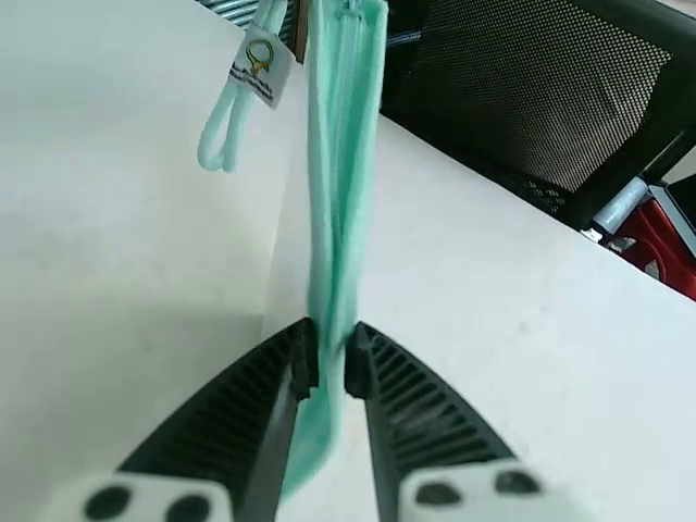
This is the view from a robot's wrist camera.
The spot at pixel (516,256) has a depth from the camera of forty centimetres.
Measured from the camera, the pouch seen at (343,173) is fifteen centimetres away.
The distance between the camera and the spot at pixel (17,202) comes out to thirty centimetres.
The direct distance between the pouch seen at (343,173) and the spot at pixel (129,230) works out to twenty-one centimetres.
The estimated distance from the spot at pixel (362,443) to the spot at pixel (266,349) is eighteen centimetres.
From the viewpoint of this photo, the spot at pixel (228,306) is thirty centimetres away.
